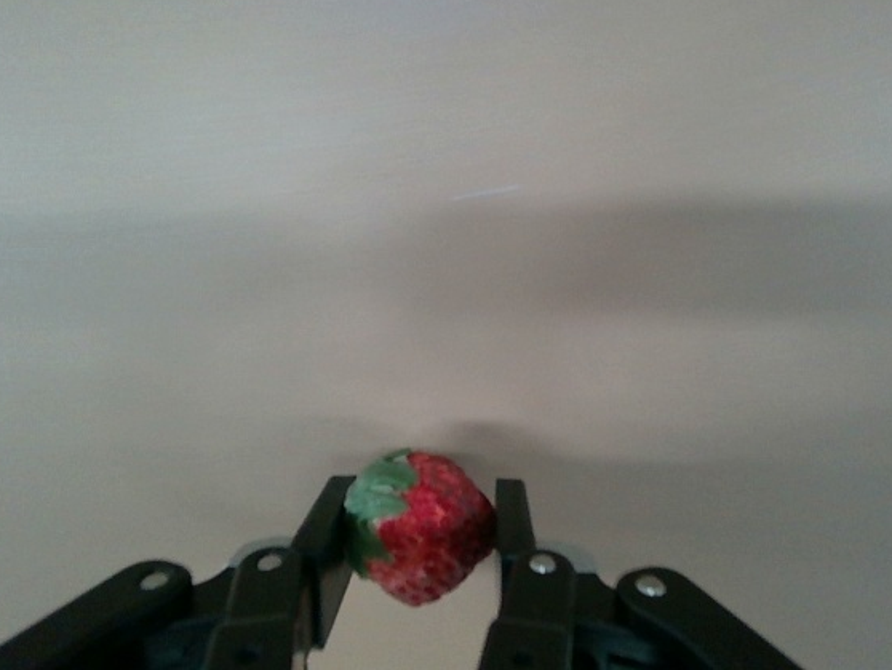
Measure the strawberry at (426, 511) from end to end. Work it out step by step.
True size ≈ 3.2 cm
Edges: (362, 576), (464, 473)
Size in pixels = sqrt((464 - 362)^2 + (576 - 473)^2) = 145 px
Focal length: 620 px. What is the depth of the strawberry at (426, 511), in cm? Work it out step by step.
Depth = focal length * true size / size in pixels = 620 * 3.2 / 145 = 13.7 cm
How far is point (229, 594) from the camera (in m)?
0.12
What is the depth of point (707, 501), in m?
0.17
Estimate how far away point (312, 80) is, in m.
0.16
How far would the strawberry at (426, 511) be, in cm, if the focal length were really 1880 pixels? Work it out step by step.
Depth = focal length * true size / size in pixels = 1880 * 3.2 / 145 = 41.5 cm
